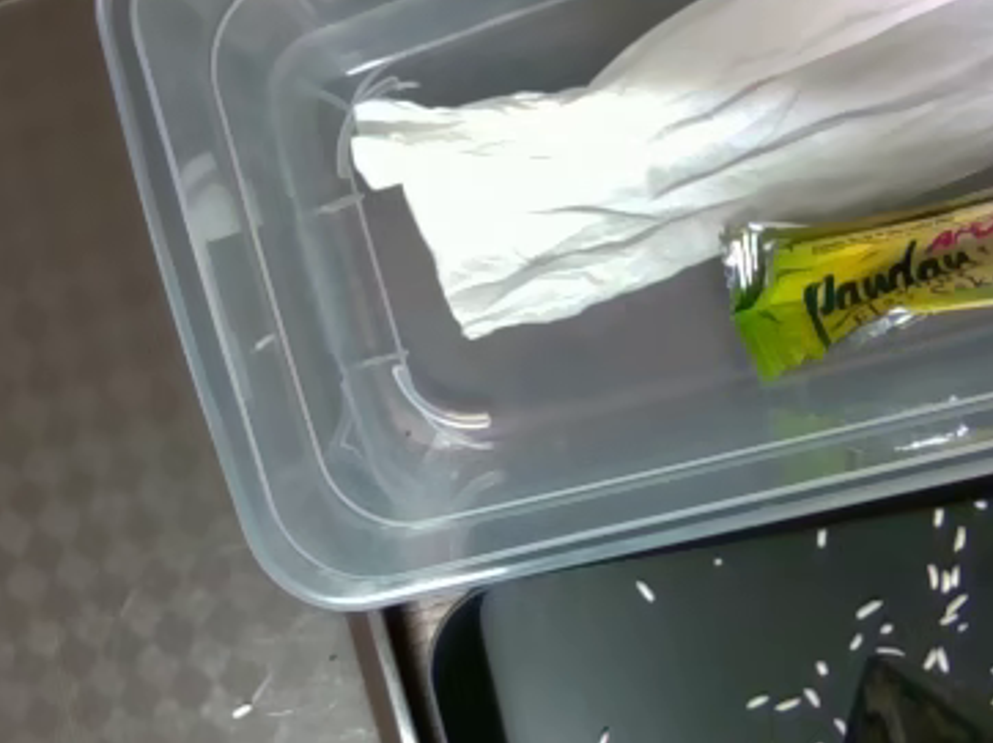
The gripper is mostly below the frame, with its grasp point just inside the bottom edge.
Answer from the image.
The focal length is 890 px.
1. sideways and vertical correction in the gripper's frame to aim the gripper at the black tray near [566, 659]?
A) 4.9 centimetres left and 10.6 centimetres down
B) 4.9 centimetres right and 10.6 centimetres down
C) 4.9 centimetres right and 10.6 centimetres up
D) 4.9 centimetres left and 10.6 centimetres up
B
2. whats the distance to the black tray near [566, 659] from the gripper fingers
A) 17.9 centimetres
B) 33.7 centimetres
A
